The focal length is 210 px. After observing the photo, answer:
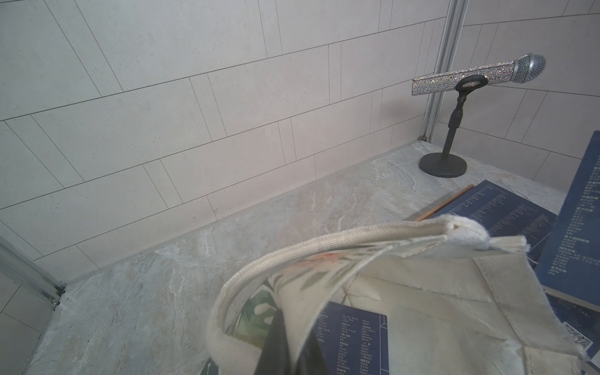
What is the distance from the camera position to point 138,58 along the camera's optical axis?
1.236 feet

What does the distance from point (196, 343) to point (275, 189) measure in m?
0.388

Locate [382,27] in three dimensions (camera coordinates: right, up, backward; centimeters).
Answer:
(22.7, 39.5, -52.3)

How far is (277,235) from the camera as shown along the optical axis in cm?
49.6

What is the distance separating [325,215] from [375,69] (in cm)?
40.1

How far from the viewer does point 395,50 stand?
22.25 inches

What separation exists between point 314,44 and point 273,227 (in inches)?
16.28

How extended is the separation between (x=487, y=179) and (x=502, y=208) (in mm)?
187

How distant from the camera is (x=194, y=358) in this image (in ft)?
1.075

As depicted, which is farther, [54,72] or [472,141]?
[472,141]

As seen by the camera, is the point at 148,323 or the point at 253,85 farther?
the point at 253,85

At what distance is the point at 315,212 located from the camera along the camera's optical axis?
0.536m

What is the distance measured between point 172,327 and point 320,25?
2.122ft

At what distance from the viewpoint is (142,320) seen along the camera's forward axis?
1.282ft

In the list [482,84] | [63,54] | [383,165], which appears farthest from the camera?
[383,165]

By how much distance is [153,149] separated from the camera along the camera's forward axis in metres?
0.456

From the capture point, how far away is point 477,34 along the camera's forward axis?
56.4cm

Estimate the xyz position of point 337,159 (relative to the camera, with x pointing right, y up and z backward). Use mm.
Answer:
(142, 107, -664)

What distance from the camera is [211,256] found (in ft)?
1.578

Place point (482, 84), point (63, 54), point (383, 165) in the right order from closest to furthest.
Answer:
point (63, 54) → point (482, 84) → point (383, 165)

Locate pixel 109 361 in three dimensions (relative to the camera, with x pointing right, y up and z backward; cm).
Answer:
(-30.3, -25.7, -34.3)

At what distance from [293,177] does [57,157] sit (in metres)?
0.508
